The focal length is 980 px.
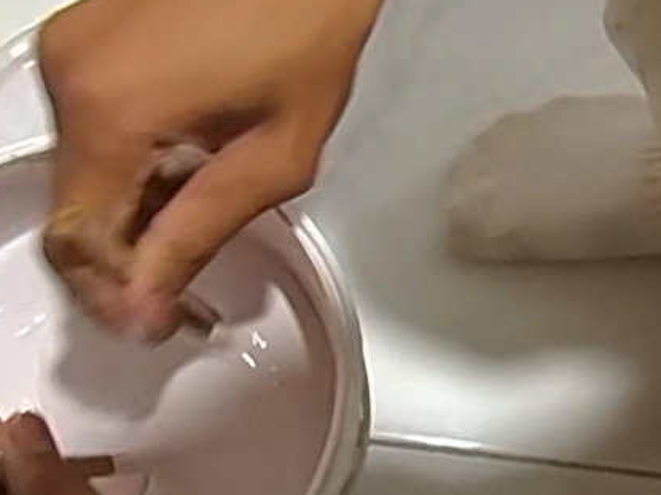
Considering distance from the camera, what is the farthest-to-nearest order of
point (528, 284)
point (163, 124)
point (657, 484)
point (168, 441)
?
point (528, 284), point (657, 484), point (168, 441), point (163, 124)

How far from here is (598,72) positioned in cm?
59.7

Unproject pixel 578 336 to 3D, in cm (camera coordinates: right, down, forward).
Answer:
(13.6, 4.9, 53.2)

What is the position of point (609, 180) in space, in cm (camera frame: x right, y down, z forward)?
(14.6, -3.5, 51.4)

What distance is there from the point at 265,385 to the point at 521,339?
20.3 cm

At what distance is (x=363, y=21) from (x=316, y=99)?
0.026m

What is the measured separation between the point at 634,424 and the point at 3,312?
0.321m

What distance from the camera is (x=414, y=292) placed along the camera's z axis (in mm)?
538

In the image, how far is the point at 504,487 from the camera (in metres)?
0.494

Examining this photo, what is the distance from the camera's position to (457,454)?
0.502m

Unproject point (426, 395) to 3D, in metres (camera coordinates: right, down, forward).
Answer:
(0.051, 0.079, 0.513)

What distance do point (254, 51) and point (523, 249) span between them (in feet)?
0.962

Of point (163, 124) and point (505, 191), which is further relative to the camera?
point (505, 191)

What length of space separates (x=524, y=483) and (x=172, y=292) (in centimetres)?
27.9

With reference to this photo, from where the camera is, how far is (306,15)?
0.264 m

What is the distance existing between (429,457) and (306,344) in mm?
152

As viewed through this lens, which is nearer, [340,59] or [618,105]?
[340,59]

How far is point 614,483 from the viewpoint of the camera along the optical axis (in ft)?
1.615

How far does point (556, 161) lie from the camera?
1.728 feet

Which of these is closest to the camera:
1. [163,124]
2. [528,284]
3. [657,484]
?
[163,124]

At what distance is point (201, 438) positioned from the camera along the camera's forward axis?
36.3cm

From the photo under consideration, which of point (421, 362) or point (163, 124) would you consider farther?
point (421, 362)

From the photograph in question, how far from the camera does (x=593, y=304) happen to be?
540 mm
